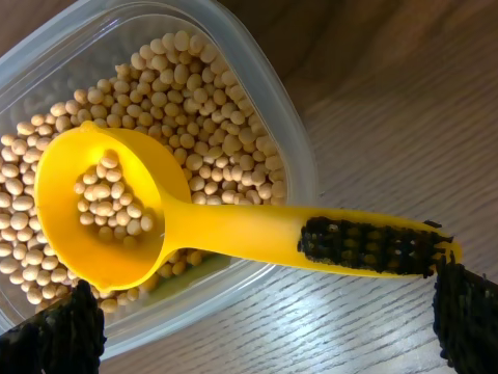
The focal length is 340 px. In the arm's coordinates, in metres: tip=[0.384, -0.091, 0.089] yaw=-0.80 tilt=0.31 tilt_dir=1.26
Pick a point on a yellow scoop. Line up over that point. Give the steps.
Yellow scoop: at (248, 232)
Going straight down, the gripper lands at: (267, 267)
Offset right in the image ≈ -0.006 m
Offset up in the image ≈ 0.015 m
Image right, in the arm's axes = (cos(yaw), sin(yaw)) = (cos(-0.80), sin(-0.80)) = (0.697, -0.717)
Image up, in the arm's axes = (-sin(yaw), cos(yaw)) = (0.717, 0.697)
Move = offset right · image right + offset up · image up = -0.006 · (0.697, -0.717) + 0.015 · (0.717, 0.697) = (0.007, 0.015) m
Target = tip + move = (0.384, -0.091) + (0.007, 0.015) = (0.391, -0.076) m
Distance to move = √(0.007² + 0.015²) = 0.017 m
Lined up before moving (within 0.02 m)? 0.017 < 0.02, so yes
